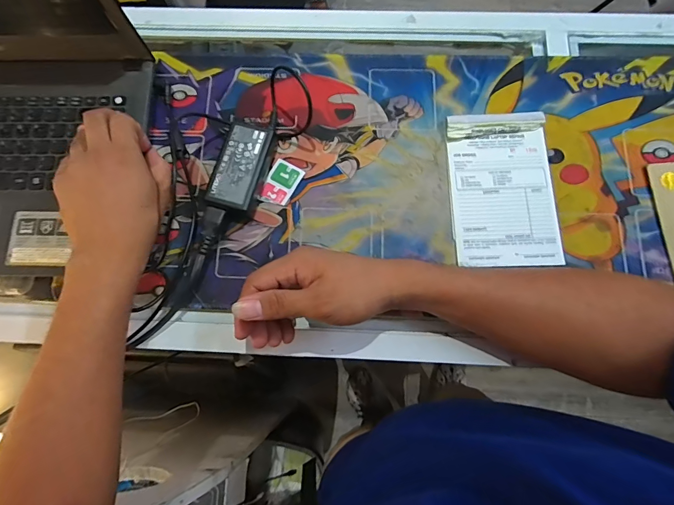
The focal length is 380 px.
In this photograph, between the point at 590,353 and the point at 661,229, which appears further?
the point at 661,229

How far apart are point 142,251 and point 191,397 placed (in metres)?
0.828

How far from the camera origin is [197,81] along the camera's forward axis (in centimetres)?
44.4

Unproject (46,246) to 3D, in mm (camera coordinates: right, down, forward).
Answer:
(-289, -6, 383)

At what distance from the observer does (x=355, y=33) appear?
0.475 meters

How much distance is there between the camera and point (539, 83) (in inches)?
17.06

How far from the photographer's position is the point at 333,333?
37.8 cm

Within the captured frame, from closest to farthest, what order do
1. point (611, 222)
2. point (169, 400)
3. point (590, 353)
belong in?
1. point (590, 353)
2. point (611, 222)
3. point (169, 400)

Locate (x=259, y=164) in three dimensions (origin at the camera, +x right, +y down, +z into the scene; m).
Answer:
(-0.079, -0.089, 0.391)

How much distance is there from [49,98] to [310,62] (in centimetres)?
28.9

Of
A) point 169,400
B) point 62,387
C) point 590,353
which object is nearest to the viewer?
point 62,387

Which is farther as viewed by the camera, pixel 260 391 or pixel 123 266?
pixel 260 391

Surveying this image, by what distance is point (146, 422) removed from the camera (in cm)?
85.8

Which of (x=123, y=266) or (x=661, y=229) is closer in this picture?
(x=123, y=266)

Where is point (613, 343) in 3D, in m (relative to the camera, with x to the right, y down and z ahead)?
(0.215, 0.070, 0.298)

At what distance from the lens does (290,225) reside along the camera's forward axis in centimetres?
40.0

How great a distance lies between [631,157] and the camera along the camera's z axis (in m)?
0.412

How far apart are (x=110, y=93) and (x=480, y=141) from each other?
16.04 inches

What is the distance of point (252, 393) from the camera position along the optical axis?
106.5cm

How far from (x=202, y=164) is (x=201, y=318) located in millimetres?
167

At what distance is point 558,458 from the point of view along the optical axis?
0.247 metres

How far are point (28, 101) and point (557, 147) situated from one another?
57.8cm

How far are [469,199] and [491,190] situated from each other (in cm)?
2.6
